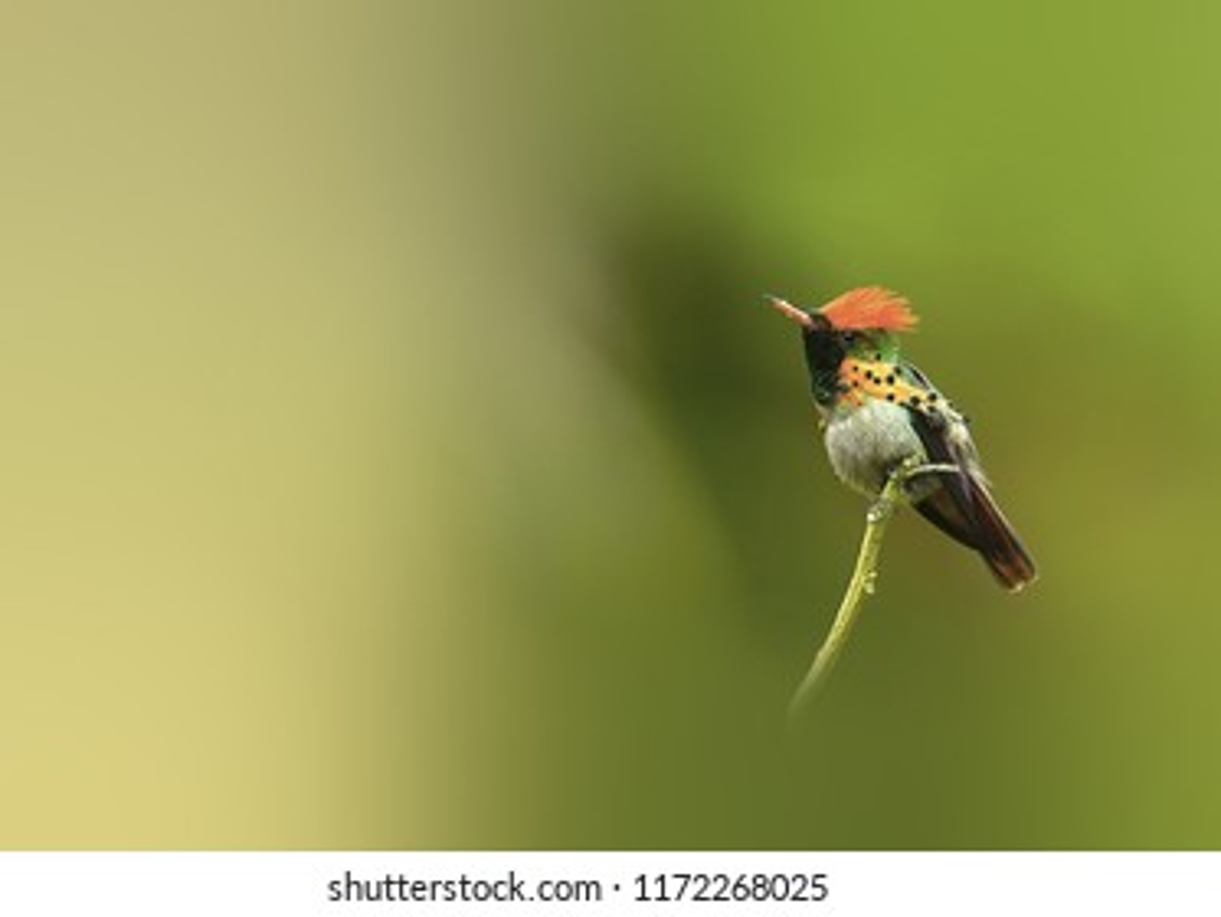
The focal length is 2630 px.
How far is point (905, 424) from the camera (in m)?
0.45
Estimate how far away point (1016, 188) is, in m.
0.46
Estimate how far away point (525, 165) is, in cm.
46.1
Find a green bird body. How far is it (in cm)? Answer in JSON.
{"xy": [901, 424], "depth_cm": 44.6}
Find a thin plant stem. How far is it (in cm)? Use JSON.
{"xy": [852, 594], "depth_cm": 45.0}
